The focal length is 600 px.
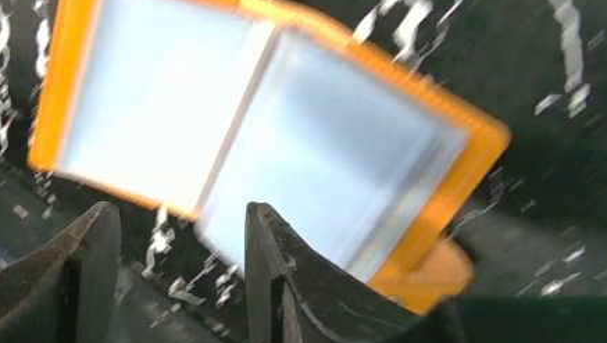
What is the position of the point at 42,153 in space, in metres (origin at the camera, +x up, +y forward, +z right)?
(0.007, 0.226, -0.104)

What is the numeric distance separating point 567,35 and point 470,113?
34 mm

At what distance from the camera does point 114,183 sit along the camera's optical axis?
240 millimetres

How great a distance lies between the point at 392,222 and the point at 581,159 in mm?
58

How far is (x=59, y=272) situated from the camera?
9.2 centimetres

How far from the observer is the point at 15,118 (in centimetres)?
31.4

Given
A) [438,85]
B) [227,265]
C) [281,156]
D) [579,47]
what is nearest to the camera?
[579,47]

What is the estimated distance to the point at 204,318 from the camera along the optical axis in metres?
0.285

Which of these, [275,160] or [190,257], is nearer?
[275,160]

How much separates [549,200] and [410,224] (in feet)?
0.136

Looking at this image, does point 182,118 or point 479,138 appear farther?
point 182,118

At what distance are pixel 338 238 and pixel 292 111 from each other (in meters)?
0.047

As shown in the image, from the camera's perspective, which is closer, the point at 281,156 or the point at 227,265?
the point at 281,156

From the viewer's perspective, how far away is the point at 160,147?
23.2 cm

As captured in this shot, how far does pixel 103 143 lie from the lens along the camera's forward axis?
22.4 cm

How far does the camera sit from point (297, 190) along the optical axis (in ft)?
0.717

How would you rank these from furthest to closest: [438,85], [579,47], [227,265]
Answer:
1. [227,265]
2. [438,85]
3. [579,47]

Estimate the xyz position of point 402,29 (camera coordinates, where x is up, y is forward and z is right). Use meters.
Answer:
(0.045, 0.196, 0.030)

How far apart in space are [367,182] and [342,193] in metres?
0.010

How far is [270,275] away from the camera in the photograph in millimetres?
100

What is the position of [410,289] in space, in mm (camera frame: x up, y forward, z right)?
(-40, 216, 35)

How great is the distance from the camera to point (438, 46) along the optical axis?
19.2 cm
